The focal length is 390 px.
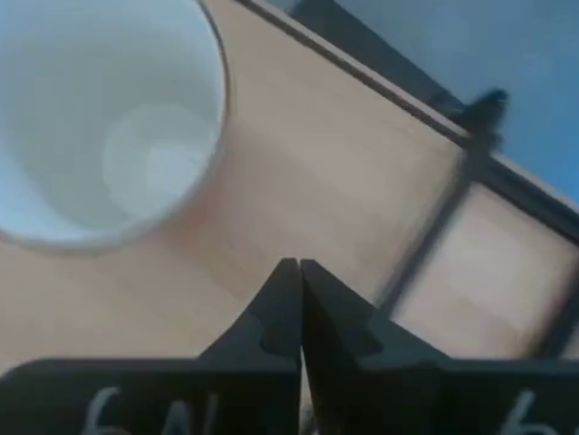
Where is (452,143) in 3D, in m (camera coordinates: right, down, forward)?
(0.097, -0.044, 0.237)

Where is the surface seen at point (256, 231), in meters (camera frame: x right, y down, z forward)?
(-0.020, 0.008, 0.226)

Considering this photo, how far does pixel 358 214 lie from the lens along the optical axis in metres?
0.231

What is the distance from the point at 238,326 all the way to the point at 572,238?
43.4 cm

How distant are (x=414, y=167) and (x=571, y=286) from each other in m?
0.273

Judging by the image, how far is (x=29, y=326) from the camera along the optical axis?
0.348 metres

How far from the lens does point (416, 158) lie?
0.236 metres

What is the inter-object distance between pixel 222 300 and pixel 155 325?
17.1cm

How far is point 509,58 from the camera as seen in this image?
121.7 centimetres

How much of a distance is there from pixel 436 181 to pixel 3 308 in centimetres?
38.7

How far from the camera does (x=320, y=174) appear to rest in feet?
0.758

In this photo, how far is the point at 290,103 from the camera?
0.760 ft

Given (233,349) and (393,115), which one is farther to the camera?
(393,115)

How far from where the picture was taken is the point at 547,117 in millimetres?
1214

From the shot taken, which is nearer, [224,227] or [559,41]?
[224,227]

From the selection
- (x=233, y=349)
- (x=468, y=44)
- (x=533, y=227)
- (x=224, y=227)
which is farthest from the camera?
(x=468, y=44)

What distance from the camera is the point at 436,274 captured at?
384 millimetres
